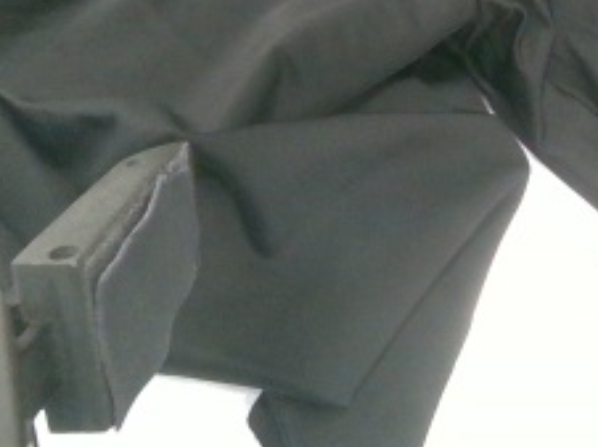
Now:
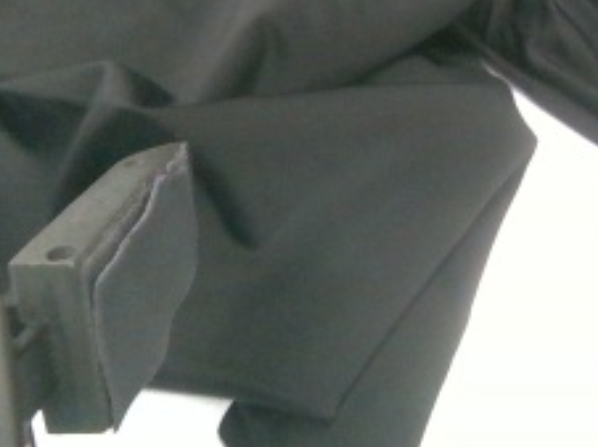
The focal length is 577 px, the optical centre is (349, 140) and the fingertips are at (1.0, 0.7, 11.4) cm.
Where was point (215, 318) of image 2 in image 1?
[237, 317]
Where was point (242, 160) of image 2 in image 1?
[260, 177]
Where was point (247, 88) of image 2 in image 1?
[264, 115]
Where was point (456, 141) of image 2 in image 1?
[452, 163]
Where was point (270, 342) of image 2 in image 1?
[288, 341]
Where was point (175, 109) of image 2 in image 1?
[200, 135]
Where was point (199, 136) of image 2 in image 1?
[222, 157]
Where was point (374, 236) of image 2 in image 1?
[379, 248]
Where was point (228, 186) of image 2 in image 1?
[248, 200]
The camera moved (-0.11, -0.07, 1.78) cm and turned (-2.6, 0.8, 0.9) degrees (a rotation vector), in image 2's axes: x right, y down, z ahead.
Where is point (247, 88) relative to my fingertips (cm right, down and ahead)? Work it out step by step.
Match in image 1: (264, 115)
Lens distortion: small
Corrected for the turn = (264, 115) rotated by (2.6, -0.8, -0.9) degrees = (255, 90)
Shift in x = 255 - 247 = 8 px, too small to triangulate
Estimated depth: about 19.5 cm
Right of the camera = (x - centre x) * depth / focal length = (247 - 349) * 19.5 / 577 = -3.4 cm
Down from the camera = (y - centre y) * depth / focal length = (88 - 140) * 19.5 / 577 = -1.8 cm
From the fingertips = (right, down, depth) - fingertips = (-3.4, -1.8, 19.5) - (1.0, 0.7, 11.4) = (-4.4, -2.5, 8.1) cm
Between the fingers? no
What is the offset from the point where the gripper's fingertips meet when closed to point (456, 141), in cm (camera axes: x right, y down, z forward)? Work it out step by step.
Match in image 1: (452, 163)
Lens distortion: small
Corrected for the turn = (452, 163) rotated by (2.6, -0.8, -0.9) degrees = (444, 135)
Shift in x = 444 - 456 = -12 px
Pixels from centre = 444 - 349 = 95 px
Depth = (focal length * move right - pixels from centre * move ahead) / shift = (577 * (-0.11) - 95 * 1.78) / (-12) = (-63.47 - 169.1) / (-12) = -232.57 / (-12) = 19.4 cm
Right of the camera = (x - centre x) * depth / focal length = (456 - 349) * 19.4 / 577 = 3.6 cm
Down from the camera = (y - centre y) * depth / focal length = (141 - 140) * 19.4 / 577 = 0.0 cm
From the fingertips = (right, down, depth) - fingertips = (3.6, 0.0, 19.4) - (1.0, 0.7, 11.4) = (2.6, -0.7, 8.0) cm
Between the fingers? no
